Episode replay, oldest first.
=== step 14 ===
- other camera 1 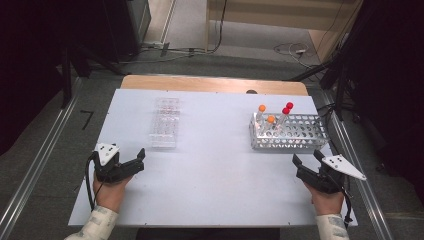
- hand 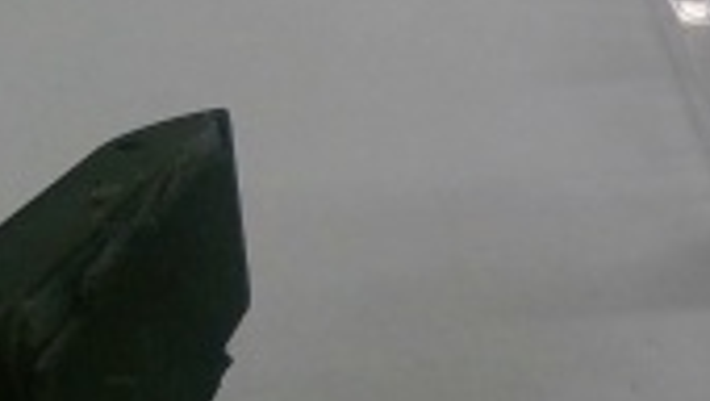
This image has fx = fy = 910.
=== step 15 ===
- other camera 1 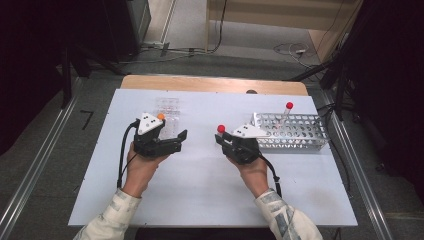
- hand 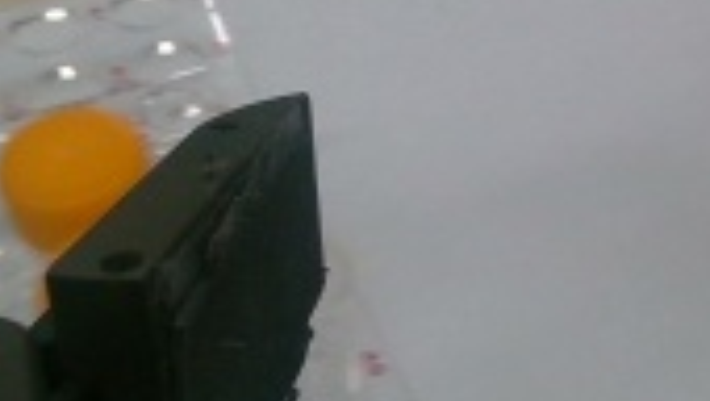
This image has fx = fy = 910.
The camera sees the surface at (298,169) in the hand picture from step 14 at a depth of 20.0 centimeters.
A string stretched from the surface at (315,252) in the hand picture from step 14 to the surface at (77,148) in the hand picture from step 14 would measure 6.1 centimeters.
